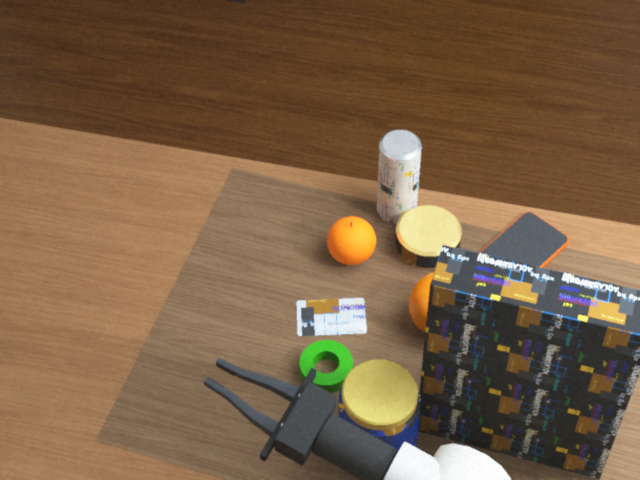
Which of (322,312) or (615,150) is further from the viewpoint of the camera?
(615,150)

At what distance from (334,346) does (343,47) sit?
1.574 metres

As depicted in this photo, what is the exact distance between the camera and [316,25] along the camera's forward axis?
2.911m

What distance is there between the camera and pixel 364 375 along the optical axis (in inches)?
49.16

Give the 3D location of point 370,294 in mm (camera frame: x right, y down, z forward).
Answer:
(65, 70, 1477)

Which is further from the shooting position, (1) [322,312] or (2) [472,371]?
(1) [322,312]

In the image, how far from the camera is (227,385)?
1397 mm

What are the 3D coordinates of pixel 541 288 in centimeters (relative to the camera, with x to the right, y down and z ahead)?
(21.5, 4.7, 112.2)

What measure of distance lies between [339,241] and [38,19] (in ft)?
5.720

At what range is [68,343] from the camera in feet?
4.720

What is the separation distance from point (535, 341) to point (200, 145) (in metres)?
1.623

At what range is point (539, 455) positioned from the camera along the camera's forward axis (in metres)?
1.311

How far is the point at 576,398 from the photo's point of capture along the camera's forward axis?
3.938 feet

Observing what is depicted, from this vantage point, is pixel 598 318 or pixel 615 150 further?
pixel 615 150

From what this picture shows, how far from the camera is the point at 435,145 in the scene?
264.9cm

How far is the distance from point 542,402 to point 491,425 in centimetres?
8.8

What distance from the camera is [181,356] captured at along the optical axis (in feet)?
4.670

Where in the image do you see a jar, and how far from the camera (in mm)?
(382, 402), 1228 mm

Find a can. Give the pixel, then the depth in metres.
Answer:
(426, 235), 1.491 metres
